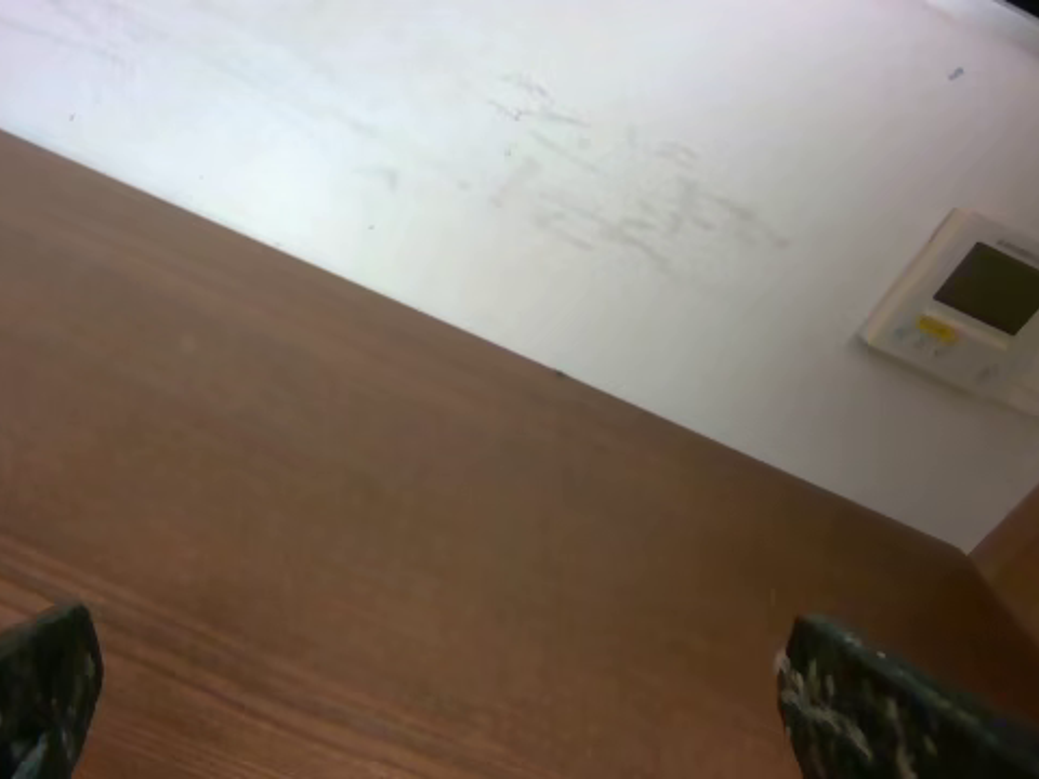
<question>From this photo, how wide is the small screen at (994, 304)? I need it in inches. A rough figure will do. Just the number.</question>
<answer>2</answer>
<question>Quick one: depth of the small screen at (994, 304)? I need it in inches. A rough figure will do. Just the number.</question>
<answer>22</answer>
